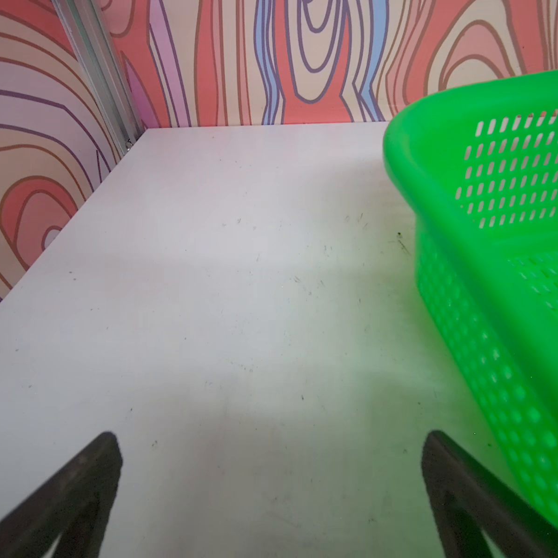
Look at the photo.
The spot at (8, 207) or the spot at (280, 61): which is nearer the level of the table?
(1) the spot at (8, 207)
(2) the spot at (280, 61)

1

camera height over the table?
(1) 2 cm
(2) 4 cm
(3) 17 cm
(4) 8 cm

3

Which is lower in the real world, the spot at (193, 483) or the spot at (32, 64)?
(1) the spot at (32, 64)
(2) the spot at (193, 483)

2

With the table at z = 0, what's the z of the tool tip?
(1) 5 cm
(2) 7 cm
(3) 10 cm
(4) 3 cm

2

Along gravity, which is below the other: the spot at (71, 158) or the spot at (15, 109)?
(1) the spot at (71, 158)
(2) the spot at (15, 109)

1

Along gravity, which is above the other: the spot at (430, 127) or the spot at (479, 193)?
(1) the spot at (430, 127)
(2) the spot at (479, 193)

1

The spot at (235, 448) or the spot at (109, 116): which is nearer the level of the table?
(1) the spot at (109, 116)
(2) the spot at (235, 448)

2

